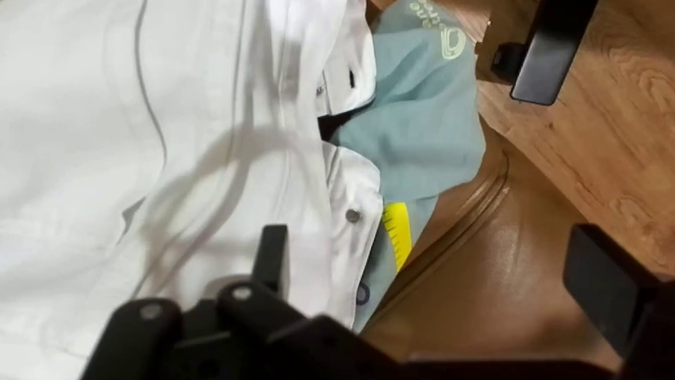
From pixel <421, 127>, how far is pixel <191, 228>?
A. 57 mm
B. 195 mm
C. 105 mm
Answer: B
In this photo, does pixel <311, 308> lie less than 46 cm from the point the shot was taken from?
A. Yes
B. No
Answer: A
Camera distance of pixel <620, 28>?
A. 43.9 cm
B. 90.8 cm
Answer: B
